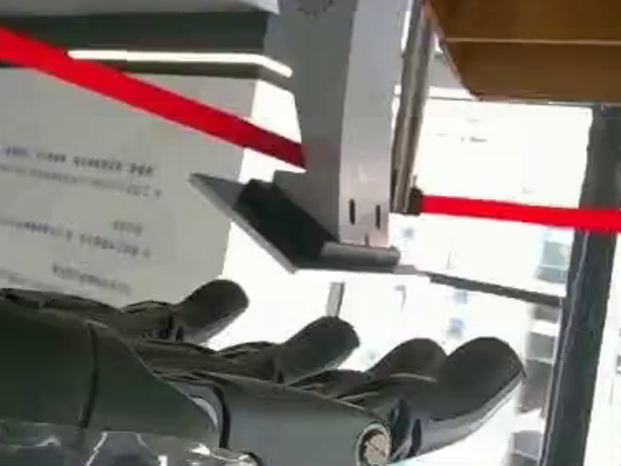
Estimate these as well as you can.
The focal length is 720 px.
The grey sensor stand @ column 338, row 102 lies at a distance from the spot at column 499, row 155 of about 2.51m.
The spot at column 462, row 242 and the grey sensor stand @ column 338, row 102 differ in depth, and the closer of them is the grey sensor stand @ column 338, row 102.
Straight-line distance, the spot at column 130, row 53 to the spot at column 203, row 152: 0.73m.
The depth of the spot at column 130, row 53 is 3.56m.
As far as I can tell, the spot at column 450, row 300 is 3.73m from the camera.
Measured from the camera, the spot at column 323, row 40 is 1.33m away.
The z-distance from the camera to the spot at column 114, row 177 is 3.55m.
